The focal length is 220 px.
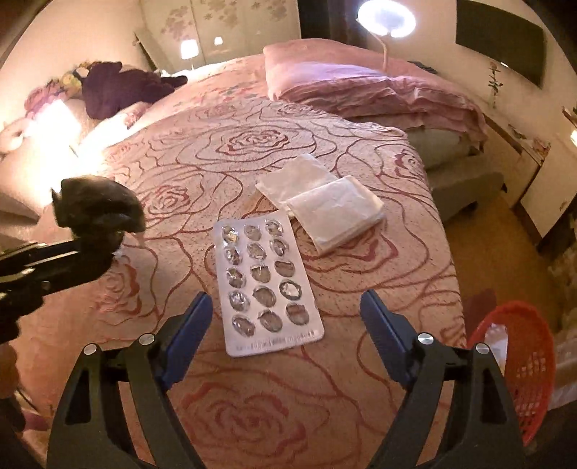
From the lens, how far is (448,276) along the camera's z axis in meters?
0.123

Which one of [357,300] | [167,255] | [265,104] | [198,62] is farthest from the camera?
[198,62]

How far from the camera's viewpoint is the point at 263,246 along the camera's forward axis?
150mm

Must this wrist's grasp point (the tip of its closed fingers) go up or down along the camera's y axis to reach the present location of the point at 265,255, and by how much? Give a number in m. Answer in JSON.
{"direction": "up", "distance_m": 0.025}

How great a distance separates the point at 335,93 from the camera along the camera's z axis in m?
0.491

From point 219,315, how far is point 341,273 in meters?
0.080

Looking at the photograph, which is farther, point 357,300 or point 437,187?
point 437,187

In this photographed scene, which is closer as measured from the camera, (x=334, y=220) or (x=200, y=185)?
(x=334, y=220)

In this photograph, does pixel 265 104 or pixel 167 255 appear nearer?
pixel 167 255

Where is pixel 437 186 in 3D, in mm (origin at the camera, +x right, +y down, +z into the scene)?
(526, -178, 627)

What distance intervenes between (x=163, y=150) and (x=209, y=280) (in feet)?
0.725

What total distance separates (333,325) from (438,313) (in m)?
0.070

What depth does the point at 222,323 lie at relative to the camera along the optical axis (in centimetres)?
12.3

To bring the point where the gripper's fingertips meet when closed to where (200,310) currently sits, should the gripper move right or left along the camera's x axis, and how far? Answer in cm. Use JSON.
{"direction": "left", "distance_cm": 4.2}

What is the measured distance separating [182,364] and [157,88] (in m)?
1.589

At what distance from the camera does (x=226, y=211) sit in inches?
6.85

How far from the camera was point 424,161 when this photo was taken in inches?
24.33

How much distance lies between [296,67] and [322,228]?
653 millimetres

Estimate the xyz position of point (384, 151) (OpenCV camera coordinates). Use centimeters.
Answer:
(10.5, -9.2, 20.8)

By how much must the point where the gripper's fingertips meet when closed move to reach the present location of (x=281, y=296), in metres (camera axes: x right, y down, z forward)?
(-0.004, -0.002, 0.000)

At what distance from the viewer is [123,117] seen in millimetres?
803

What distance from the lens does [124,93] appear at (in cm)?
87.6

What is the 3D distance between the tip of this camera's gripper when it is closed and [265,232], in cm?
5.0

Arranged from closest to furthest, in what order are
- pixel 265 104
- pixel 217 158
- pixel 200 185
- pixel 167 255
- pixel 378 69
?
1. pixel 167 255
2. pixel 200 185
3. pixel 217 158
4. pixel 265 104
5. pixel 378 69

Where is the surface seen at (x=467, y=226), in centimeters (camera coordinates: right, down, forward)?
(86.9, -5.2, 80.7)

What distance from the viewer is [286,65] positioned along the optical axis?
0.578 m

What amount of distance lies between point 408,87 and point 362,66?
8.61 inches
